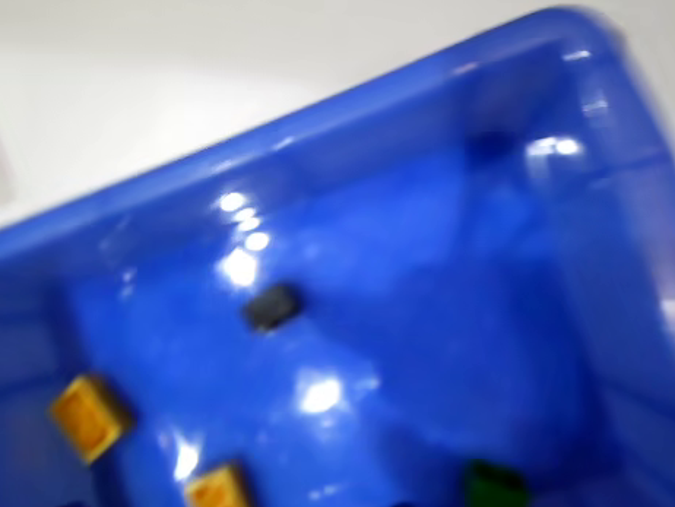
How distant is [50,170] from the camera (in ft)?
0.682

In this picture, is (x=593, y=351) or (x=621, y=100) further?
(x=593, y=351)

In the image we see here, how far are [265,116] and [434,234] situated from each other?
76 millimetres

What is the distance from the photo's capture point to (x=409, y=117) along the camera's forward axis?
136 mm

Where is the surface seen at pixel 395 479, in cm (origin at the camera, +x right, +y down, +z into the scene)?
(2.1, 8.1, 18.1)

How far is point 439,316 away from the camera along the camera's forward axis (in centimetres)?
17.7

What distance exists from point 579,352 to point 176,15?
0.191 meters

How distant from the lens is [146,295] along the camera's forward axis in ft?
0.652

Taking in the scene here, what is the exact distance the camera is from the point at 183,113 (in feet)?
0.647

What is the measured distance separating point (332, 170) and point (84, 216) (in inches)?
2.82

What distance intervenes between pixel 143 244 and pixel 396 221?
87 mm

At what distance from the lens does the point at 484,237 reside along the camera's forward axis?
0.174m

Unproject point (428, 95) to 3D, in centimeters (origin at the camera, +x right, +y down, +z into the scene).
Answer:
(2.3, -3.9, 12.5)

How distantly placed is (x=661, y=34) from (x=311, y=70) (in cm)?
12.0

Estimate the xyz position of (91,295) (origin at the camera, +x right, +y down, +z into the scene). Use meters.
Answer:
(-0.095, 0.016, 0.203)

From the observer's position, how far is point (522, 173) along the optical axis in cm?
17.1

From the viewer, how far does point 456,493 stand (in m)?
0.175

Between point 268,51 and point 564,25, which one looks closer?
point 564,25

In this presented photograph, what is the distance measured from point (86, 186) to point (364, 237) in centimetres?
11.1

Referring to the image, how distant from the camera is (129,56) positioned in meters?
0.201

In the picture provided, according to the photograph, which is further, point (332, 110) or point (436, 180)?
point (436, 180)
